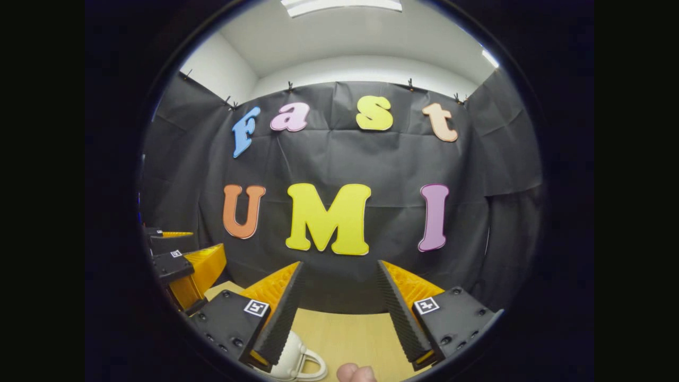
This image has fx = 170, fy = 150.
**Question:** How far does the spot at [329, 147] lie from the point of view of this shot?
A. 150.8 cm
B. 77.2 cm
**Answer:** B

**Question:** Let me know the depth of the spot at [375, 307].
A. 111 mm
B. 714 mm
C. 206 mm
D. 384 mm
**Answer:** B

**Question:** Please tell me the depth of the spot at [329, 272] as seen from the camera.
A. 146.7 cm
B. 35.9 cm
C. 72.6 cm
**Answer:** C

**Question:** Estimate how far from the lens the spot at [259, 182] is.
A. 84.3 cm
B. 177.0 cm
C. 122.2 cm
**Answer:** A

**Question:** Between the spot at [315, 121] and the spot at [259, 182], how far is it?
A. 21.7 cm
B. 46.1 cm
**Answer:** B

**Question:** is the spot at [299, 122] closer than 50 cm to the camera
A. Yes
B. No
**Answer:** B

